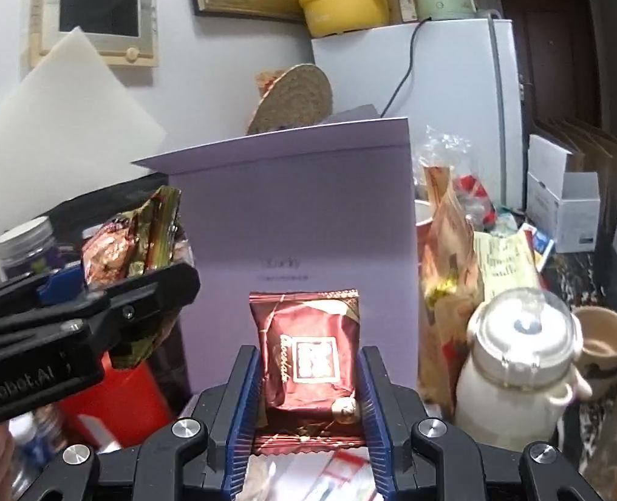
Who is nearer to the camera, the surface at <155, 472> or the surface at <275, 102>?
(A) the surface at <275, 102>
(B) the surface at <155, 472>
B
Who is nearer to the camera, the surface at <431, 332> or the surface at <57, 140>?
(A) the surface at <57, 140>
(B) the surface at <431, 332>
B
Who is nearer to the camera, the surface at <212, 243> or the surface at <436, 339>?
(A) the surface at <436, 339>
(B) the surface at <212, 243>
A
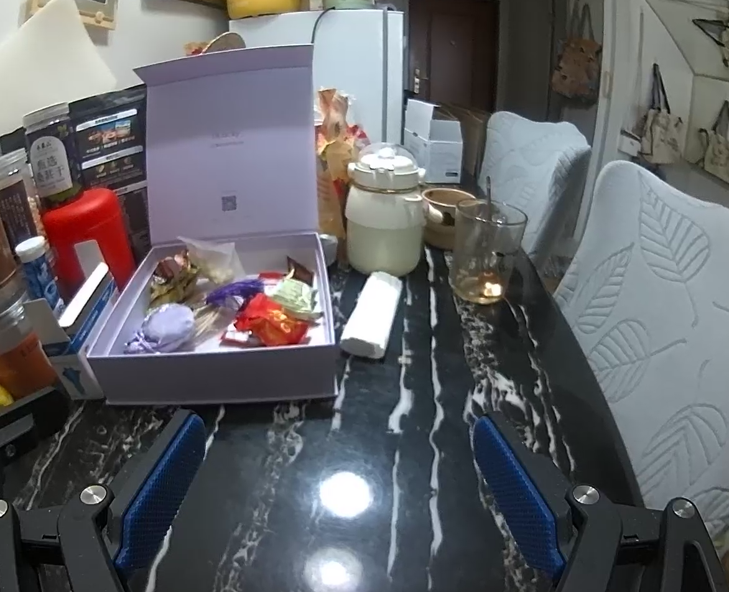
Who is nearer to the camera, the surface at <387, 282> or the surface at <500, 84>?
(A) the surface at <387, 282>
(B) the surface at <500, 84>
A
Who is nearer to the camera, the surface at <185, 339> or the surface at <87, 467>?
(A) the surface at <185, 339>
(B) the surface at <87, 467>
B
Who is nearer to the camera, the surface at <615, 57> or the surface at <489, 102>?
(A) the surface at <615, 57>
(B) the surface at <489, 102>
A
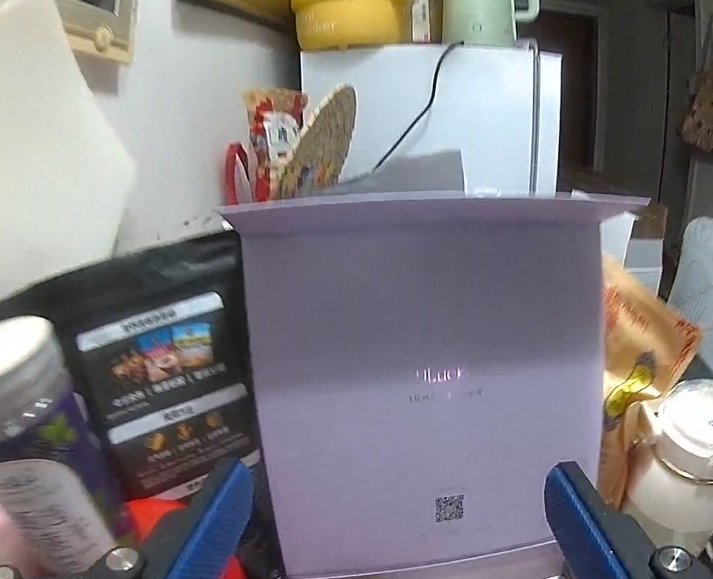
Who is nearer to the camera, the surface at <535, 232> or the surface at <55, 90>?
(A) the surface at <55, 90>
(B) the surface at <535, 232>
B
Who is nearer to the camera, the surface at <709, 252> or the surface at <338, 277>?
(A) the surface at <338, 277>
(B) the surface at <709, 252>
A
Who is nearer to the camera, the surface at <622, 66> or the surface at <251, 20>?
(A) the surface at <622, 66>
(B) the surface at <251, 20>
B
